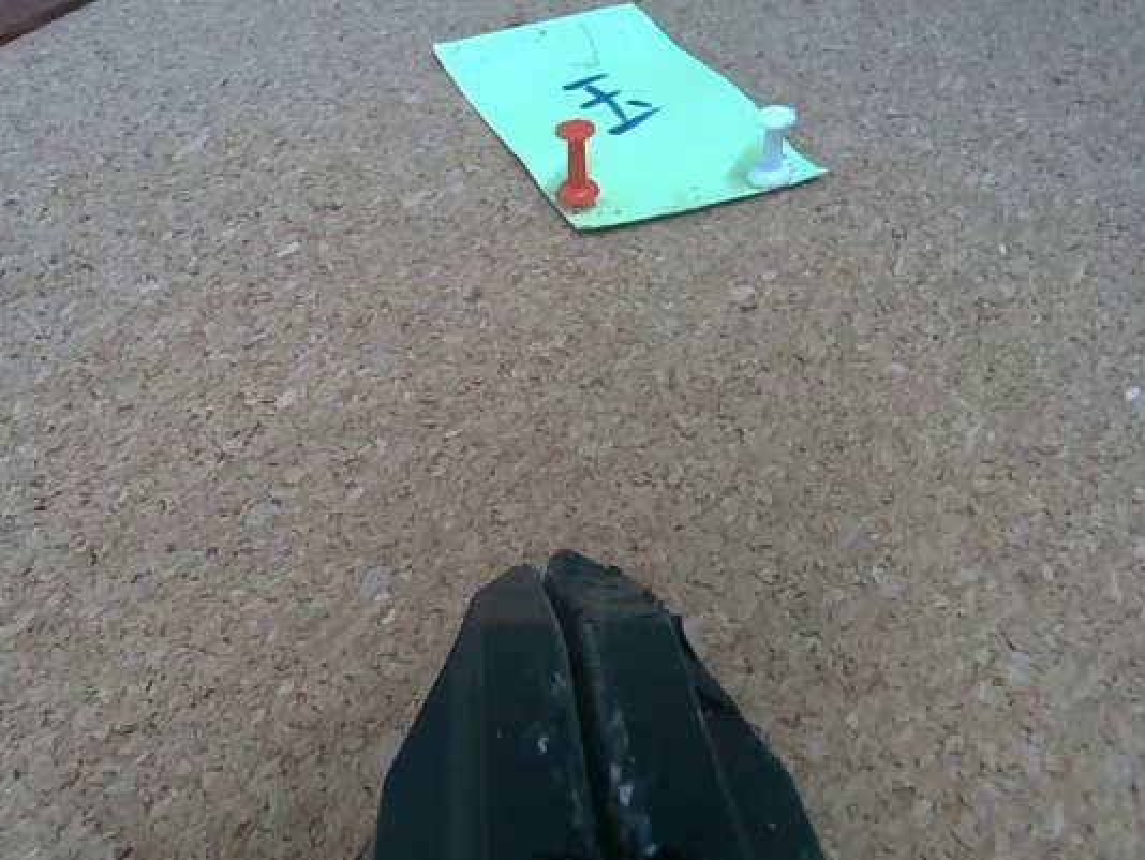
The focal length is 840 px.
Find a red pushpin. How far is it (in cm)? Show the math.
Position in the image: (580, 164)
Edges: (577, 121), (577, 209)
Size in pixels = 209 - 121 = 88 px
Actual size: about 1.5 cm
Distance = focal length * actual size / size in pixels = 840 * 1.5 / 88 = 14.3 cm
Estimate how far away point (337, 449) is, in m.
0.119
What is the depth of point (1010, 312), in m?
0.134
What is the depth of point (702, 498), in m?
0.113
